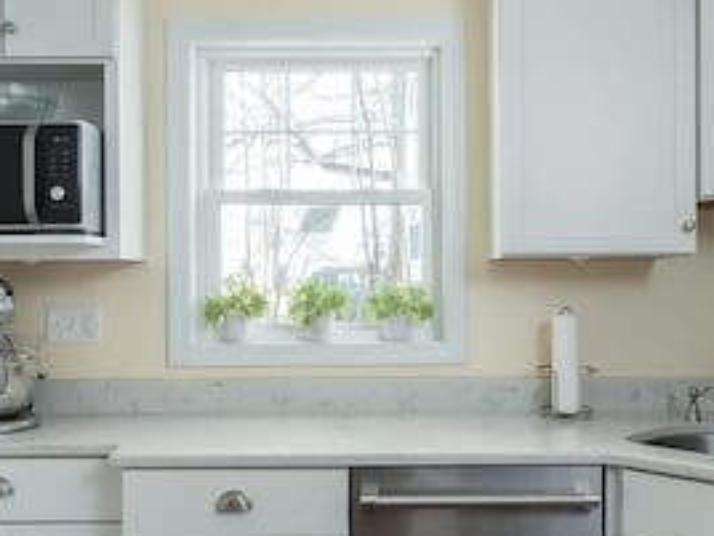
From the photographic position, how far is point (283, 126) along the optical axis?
2.78 metres

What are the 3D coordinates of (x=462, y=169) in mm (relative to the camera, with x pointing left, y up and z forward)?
(-323, 300, 2649)

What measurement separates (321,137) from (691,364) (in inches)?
52.8

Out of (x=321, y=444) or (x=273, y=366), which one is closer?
(x=321, y=444)

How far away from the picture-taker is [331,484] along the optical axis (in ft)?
6.77

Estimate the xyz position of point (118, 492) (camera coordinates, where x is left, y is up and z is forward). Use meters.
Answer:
(0.59, -0.56, 2.20)

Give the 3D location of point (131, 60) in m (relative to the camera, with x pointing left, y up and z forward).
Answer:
(0.64, 0.60, 2.54)

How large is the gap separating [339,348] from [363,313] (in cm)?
16

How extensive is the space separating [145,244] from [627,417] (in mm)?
1537

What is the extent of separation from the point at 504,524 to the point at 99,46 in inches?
63.6

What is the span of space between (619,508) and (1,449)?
151 cm

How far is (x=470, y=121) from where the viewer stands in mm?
2664

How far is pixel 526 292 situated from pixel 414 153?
22.1 inches

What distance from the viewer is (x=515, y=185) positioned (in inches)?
92.0

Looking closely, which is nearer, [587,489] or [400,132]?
[587,489]

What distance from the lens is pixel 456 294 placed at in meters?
2.65

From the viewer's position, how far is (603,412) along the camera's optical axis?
2.61m

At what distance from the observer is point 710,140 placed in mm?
2261

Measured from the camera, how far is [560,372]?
98.5 inches

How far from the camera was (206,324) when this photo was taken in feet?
8.99

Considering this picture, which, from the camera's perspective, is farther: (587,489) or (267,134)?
(267,134)
